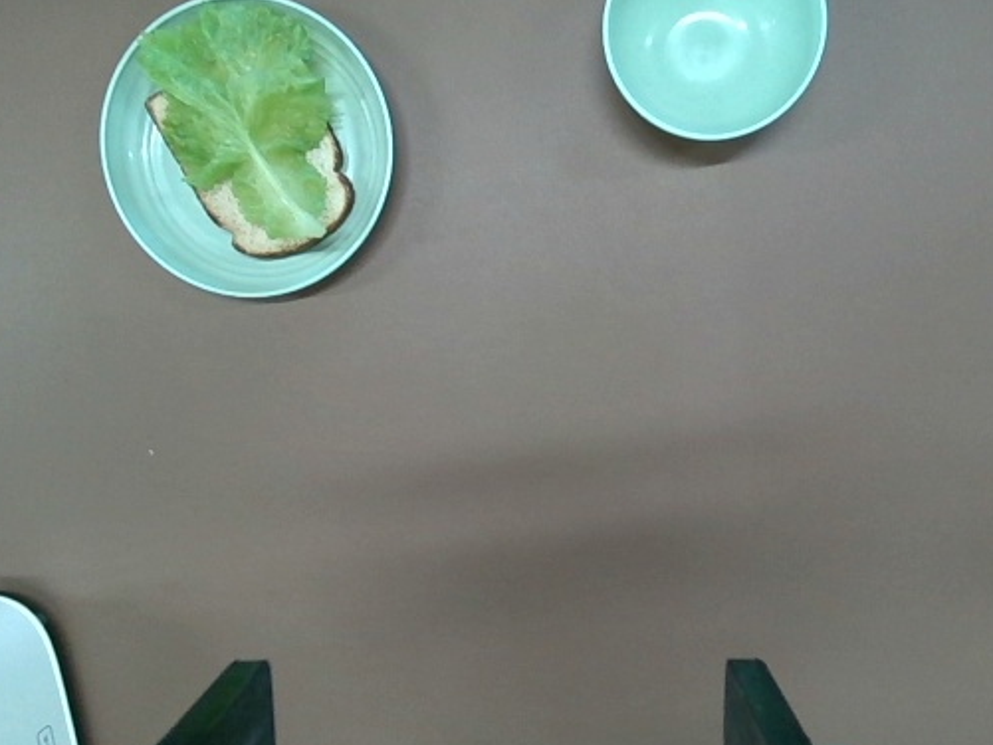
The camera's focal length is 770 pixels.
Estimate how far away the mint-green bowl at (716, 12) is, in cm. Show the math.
Actual size ≈ 13.4 cm
Edge pixels: (603, 24), (825, 24)
Apparent size = 825 − 603 = 222 px
Distance from the camera = focal length × actual size / apparent size = 770 × 13.4 / 222 = 46.5 cm
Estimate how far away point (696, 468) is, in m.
0.550
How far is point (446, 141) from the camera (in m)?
0.530
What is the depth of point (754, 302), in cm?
53.4
